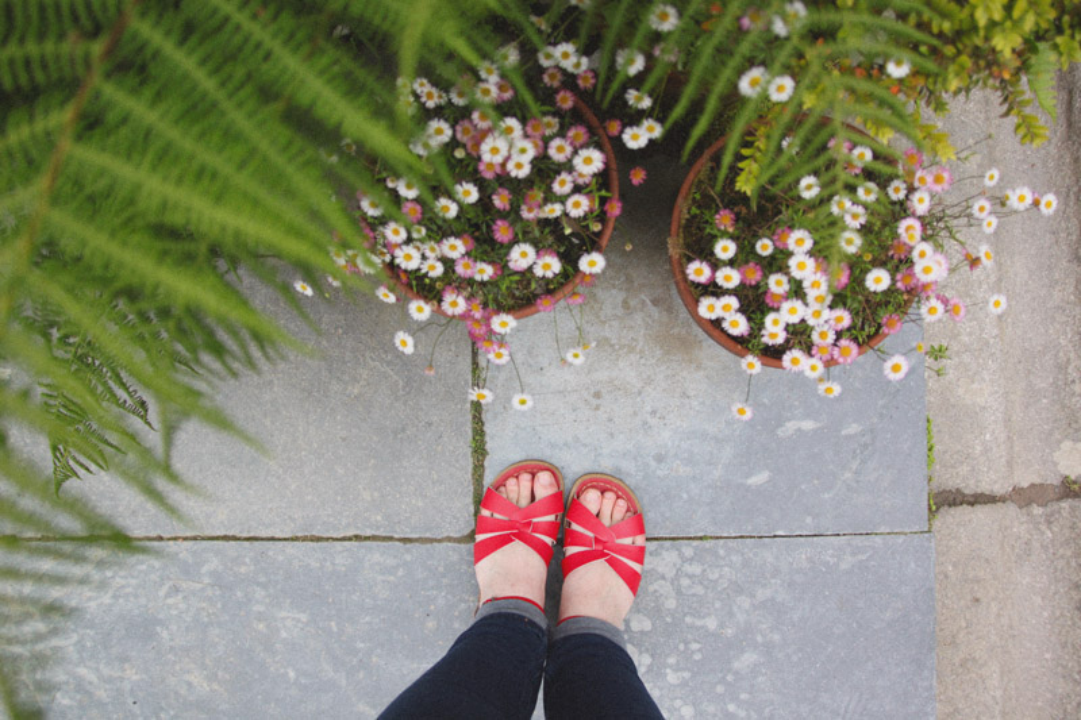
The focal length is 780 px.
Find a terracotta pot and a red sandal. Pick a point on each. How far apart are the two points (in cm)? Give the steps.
Terracotta pot: pixel (683, 273), depth ≈ 90.1 cm
Red sandal: pixel (601, 534), depth ≈ 103.8 cm
Difference across the image ≈ 34.4 cm
Depth difference = 103.8 − 90.1 = 13.7 cm
Straight-line distance = √(difference across the image² + depth difference²) = √(34.4² + 13.7²) = 37.0 cm
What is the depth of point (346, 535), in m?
1.081
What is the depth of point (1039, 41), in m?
0.702
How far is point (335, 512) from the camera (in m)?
1.081
